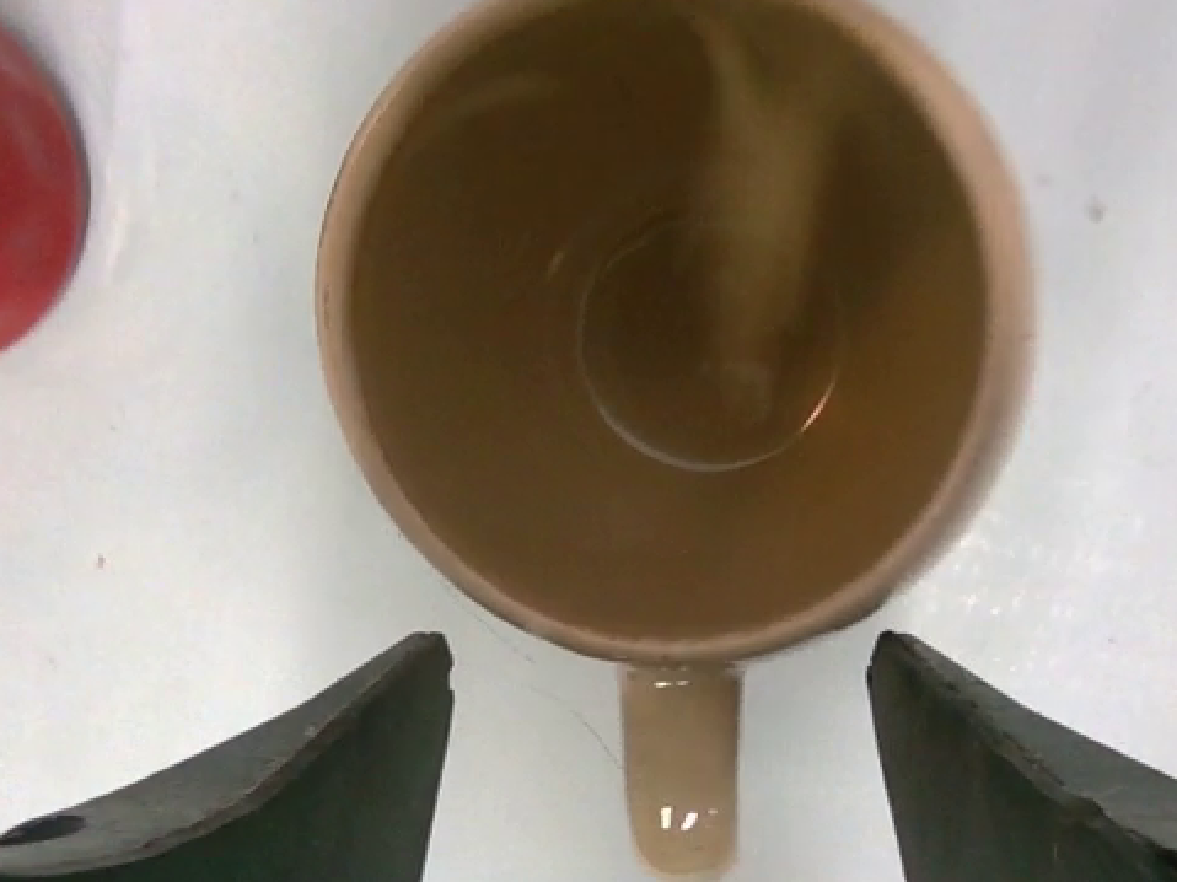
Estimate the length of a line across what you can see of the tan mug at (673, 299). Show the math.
Real span: about 8.8 cm
Opposite edges: (464, 15), (889, 592)
Apparent span = sqrt((889 - 464)^2 + (592 - 15)^2) = 717 px
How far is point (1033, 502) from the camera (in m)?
0.20
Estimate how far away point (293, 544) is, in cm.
22.3
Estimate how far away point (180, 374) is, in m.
0.22
